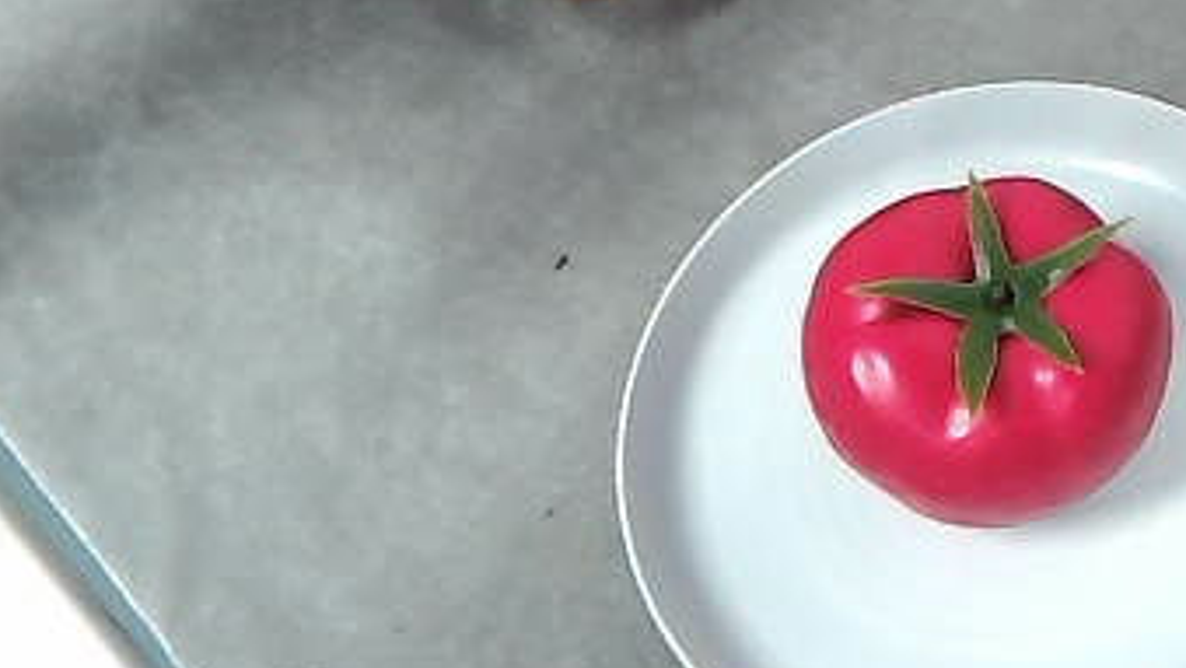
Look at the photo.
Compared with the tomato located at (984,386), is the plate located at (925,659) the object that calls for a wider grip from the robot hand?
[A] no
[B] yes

[B] yes

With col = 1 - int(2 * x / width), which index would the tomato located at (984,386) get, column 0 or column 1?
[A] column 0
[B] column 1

[A] column 0

